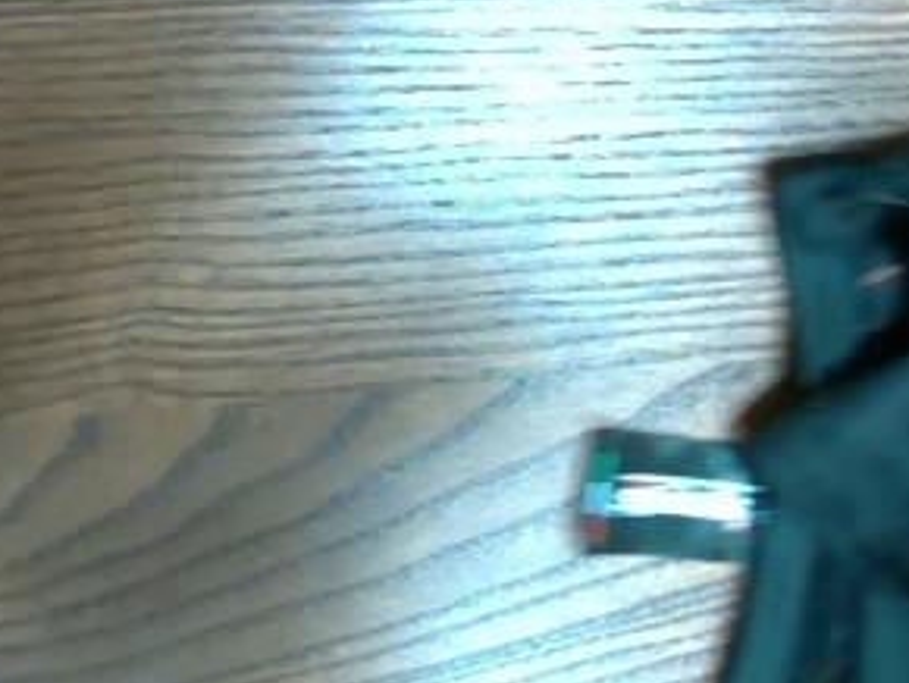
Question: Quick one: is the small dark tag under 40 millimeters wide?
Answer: Yes.

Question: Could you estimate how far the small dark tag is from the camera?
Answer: 244 millimeters.

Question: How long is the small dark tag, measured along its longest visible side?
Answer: 43 millimeters.

